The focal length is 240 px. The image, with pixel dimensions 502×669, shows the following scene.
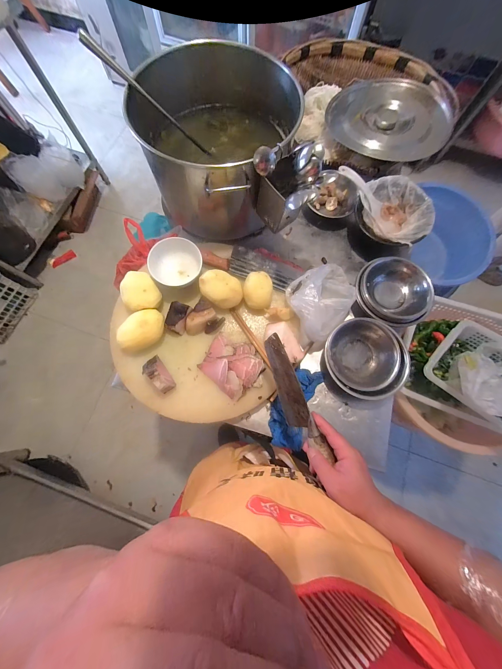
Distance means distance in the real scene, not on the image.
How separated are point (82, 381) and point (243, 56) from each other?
1.58 meters

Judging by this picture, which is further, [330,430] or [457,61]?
[457,61]

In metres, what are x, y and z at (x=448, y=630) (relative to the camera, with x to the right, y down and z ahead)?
(0.127, 0.190, 0.153)

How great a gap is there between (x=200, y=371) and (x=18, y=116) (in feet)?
7.57

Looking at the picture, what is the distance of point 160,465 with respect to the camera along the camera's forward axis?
3.894ft

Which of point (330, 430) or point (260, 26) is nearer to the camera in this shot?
point (330, 430)

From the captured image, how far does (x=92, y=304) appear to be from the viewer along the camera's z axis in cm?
148.3

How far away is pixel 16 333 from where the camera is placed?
1.40m

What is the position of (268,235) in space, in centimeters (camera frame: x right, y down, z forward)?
(4.6, -26.3, 63.5)

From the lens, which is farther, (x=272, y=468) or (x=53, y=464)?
(x=53, y=464)

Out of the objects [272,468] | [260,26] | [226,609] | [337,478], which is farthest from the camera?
[260,26]

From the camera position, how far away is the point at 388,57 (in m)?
0.78

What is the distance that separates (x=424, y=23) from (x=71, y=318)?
233.2 centimetres

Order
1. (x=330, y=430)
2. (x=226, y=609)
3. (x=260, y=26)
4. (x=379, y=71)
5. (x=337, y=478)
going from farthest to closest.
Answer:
(x=260, y=26)
(x=379, y=71)
(x=330, y=430)
(x=337, y=478)
(x=226, y=609)

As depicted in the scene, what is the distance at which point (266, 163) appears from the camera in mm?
430

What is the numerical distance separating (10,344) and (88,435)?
2.416 ft

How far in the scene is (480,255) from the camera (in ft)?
2.94

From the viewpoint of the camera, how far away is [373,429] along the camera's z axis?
50.4cm

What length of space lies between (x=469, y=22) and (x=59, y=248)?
2.40 m

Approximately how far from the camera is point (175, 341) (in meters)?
0.51

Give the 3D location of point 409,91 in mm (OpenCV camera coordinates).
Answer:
(456, -700, 686)

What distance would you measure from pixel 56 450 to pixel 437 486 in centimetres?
197.8

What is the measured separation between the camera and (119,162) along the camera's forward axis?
1.75 metres
